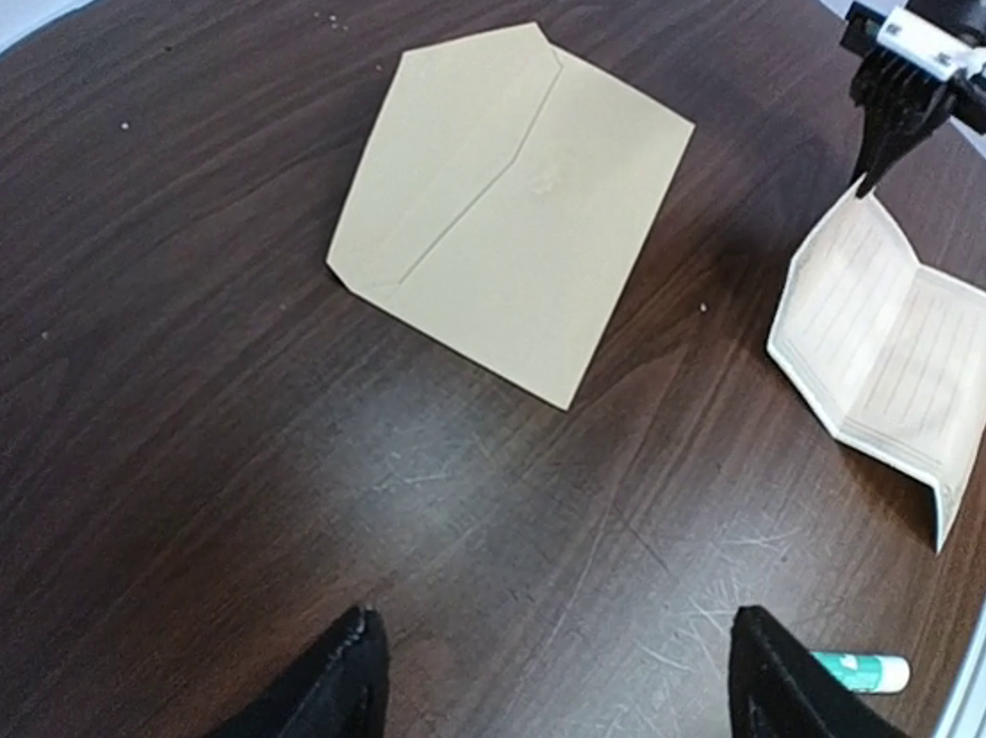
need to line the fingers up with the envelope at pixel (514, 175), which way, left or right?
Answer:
Left, that's it.
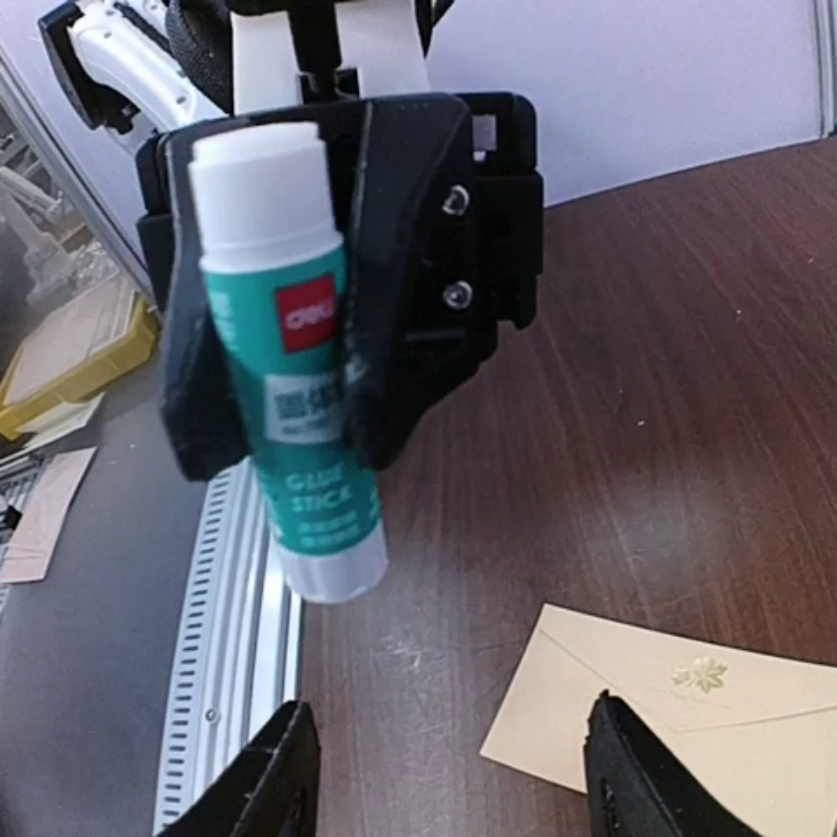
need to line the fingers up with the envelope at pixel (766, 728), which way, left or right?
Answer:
Right, that's it.
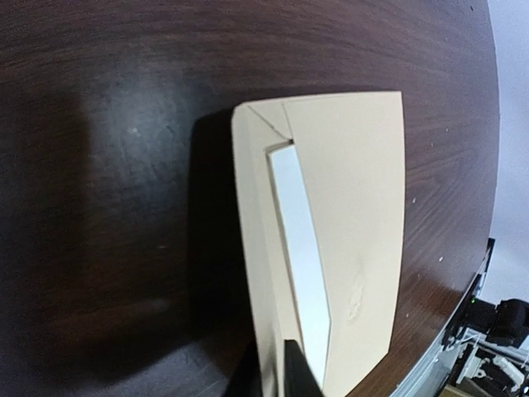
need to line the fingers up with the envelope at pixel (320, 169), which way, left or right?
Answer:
Right, that's it.
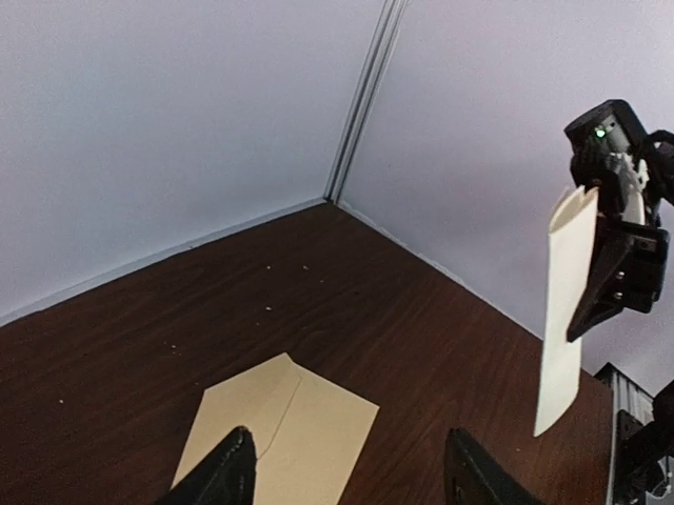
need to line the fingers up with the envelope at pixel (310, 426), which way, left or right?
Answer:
Left, that's it.
